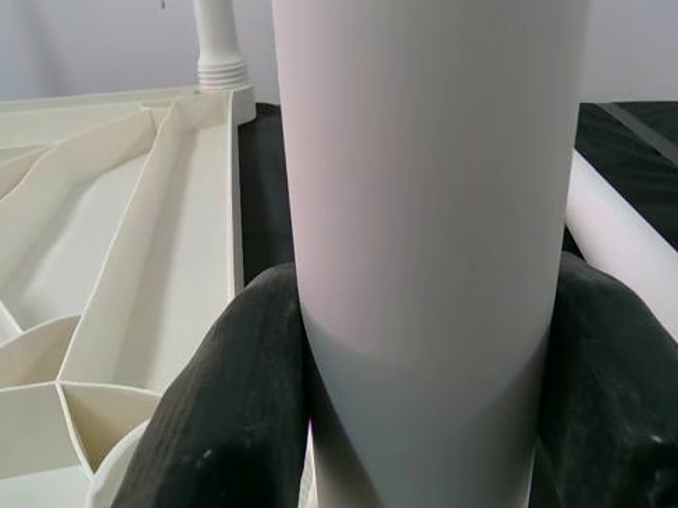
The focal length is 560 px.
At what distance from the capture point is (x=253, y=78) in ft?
2.072

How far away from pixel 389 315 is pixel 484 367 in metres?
0.014

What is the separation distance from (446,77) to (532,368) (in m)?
0.039

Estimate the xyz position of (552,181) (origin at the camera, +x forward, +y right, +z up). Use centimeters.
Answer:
(6.3, 2.5, 0.9)

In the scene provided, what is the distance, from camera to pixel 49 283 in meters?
0.296

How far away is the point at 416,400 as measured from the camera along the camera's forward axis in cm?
6.9

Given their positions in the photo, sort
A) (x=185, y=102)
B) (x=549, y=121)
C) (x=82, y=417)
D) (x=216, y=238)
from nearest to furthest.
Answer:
(x=549, y=121) < (x=82, y=417) < (x=216, y=238) < (x=185, y=102)

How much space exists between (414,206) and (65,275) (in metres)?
0.289

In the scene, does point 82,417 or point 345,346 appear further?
point 82,417

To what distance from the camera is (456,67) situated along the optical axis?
0.056m

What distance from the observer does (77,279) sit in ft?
0.977

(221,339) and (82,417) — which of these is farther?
(82,417)

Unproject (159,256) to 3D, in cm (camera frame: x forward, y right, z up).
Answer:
(31.2, -9.9, -0.1)

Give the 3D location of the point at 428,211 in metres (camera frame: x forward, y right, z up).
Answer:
(0.060, 0.010, 0.005)

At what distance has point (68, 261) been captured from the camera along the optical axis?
32.1cm

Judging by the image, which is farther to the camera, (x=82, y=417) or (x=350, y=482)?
(x=82, y=417)

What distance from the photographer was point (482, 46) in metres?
0.055

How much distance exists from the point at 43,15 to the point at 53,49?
38 mm

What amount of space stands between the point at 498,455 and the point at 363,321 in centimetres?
2.8

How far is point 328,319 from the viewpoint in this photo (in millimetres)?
70

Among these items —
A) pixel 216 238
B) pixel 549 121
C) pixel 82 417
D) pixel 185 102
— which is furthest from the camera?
pixel 185 102

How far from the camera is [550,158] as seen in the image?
0.062 m

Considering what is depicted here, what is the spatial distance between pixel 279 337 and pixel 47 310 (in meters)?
0.236
